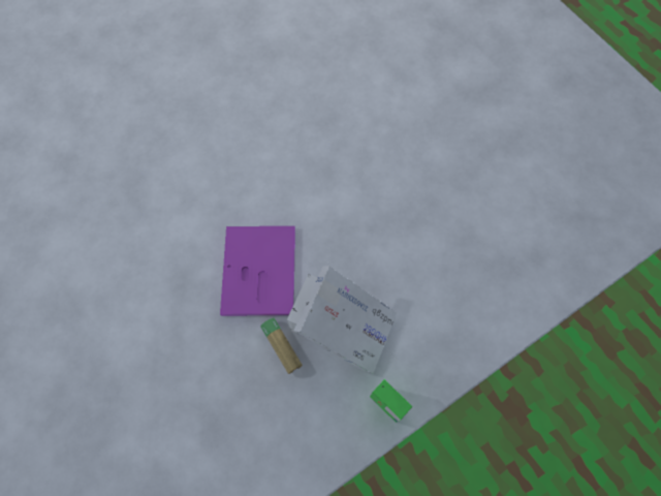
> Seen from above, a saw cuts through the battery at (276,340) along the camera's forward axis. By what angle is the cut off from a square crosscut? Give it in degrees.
58 deg
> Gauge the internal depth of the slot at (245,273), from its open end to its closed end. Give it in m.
0.005 m
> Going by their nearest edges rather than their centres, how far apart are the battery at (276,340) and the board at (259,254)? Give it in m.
0.006 m
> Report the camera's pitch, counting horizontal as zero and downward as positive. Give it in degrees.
69 deg
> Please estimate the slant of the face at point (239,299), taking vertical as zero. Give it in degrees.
90 deg
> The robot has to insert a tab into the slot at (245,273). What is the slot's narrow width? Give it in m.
0.010 m
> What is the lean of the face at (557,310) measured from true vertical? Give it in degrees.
90 deg
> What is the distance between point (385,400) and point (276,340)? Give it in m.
0.155 m
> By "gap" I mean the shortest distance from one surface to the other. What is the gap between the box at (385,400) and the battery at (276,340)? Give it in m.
0.090 m
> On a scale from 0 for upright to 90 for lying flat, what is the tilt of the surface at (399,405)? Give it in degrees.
90 deg
